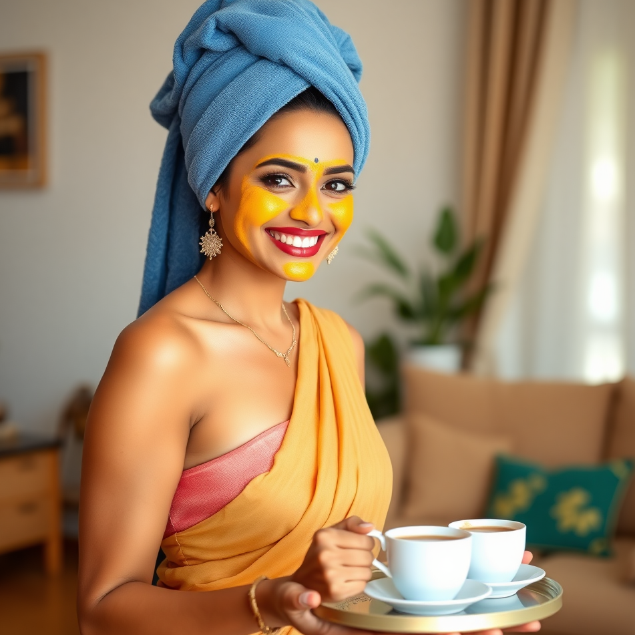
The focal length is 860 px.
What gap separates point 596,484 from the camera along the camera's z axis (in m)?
2.89

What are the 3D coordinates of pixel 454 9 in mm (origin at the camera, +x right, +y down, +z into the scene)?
(612, -1380, 3837)

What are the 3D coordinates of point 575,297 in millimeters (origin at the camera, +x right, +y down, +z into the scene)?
(1126, -88, 3737)

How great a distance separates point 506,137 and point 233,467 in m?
2.99

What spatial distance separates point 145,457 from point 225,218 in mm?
360

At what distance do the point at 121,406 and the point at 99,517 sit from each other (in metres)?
0.13

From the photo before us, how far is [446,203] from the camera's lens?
13.0ft

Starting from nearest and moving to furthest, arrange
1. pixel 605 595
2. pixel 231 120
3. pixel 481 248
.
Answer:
pixel 231 120 → pixel 605 595 → pixel 481 248

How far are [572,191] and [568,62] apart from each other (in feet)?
1.81

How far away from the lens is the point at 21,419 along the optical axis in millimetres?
4484

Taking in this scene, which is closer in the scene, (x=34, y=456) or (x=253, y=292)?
(x=253, y=292)

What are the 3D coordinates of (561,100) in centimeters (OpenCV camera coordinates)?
(104, -93, 367)

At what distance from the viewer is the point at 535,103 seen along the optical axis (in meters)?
3.62

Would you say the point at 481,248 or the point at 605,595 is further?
the point at 481,248

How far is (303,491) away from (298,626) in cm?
27

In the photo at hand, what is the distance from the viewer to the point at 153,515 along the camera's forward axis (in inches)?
40.3

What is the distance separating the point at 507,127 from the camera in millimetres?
3759

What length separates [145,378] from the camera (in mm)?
1037

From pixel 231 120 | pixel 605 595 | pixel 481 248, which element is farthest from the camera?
pixel 481 248

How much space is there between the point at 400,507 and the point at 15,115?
2728 mm

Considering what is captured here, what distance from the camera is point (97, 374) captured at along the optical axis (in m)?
4.19

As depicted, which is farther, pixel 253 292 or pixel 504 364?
pixel 504 364

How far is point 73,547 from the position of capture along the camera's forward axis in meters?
4.48
